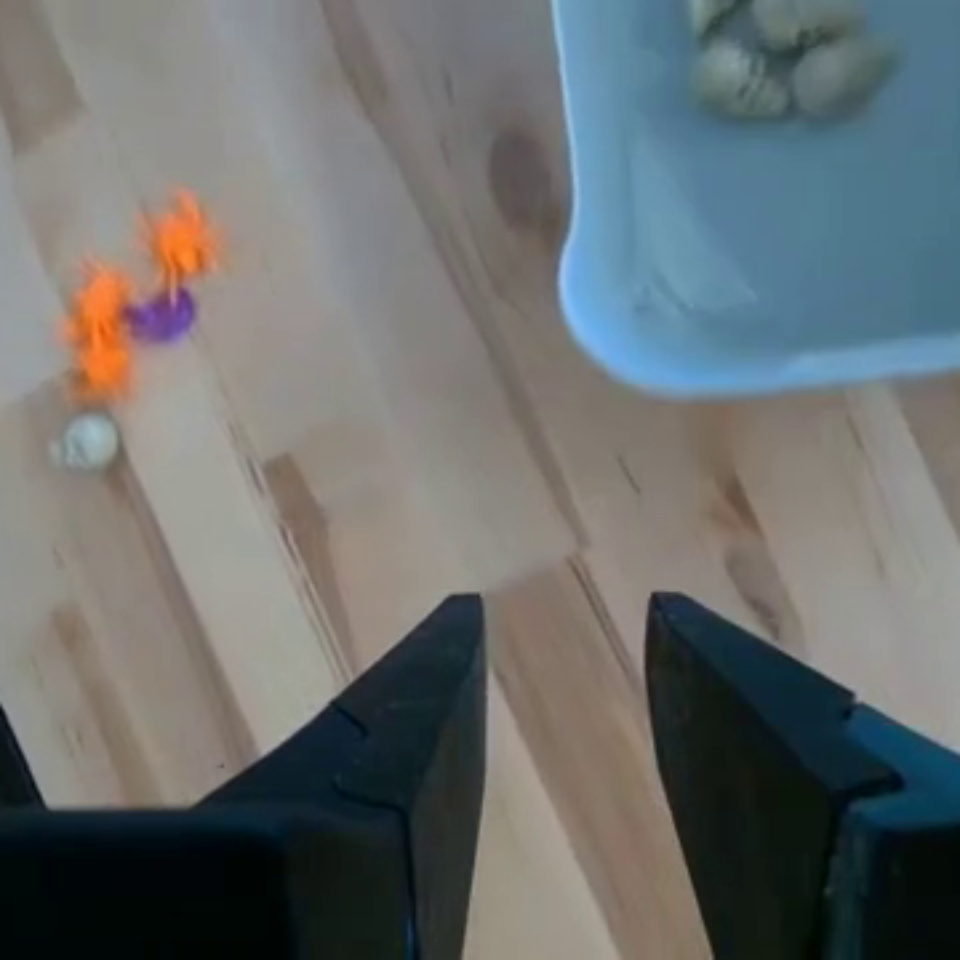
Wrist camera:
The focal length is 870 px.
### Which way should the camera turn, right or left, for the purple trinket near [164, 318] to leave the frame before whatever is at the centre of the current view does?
Right

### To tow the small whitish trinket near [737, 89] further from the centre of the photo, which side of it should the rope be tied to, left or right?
Right

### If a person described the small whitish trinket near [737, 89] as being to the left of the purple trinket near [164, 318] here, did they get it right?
No

